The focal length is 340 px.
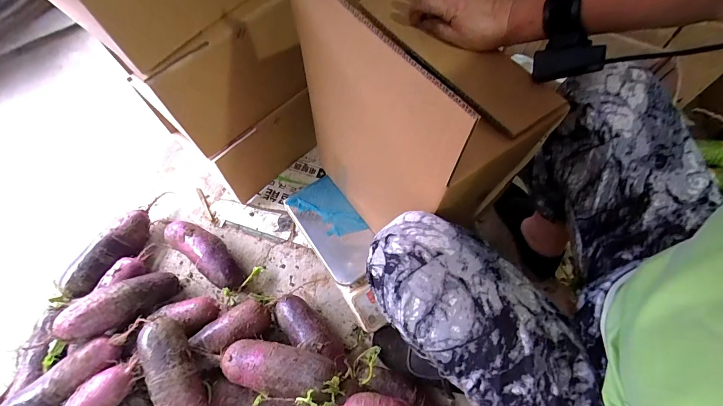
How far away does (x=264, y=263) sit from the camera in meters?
0.735

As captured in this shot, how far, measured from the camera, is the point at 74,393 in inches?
20.33

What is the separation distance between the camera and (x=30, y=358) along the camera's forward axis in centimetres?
58.2

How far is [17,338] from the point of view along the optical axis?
654mm

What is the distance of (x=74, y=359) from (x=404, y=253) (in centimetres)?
57.8

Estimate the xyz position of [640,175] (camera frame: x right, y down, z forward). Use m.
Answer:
(0.336, -0.034, 0.406)

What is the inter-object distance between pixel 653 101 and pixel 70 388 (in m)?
0.905

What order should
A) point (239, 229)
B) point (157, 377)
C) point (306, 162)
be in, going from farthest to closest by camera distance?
point (306, 162), point (239, 229), point (157, 377)

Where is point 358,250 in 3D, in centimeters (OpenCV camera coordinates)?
(-0.6, 9.4, 65.7)

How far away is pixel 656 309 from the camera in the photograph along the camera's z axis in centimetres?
25.3

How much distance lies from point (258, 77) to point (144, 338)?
18.25 inches

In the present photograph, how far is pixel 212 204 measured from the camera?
0.795 meters

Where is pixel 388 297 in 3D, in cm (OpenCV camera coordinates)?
(2.9, 9.9, 35.6)

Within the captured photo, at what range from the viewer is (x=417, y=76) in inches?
11.46

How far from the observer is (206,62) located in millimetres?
503

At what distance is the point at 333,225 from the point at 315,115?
214 millimetres

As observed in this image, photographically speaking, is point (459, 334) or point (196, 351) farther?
point (196, 351)

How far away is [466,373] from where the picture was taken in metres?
0.340

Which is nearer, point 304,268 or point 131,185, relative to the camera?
point 304,268

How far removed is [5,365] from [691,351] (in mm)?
982

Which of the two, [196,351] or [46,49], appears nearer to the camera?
[196,351]

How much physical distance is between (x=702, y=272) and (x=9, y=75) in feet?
4.939

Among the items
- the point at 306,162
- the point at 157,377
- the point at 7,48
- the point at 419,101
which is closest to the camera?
the point at 419,101
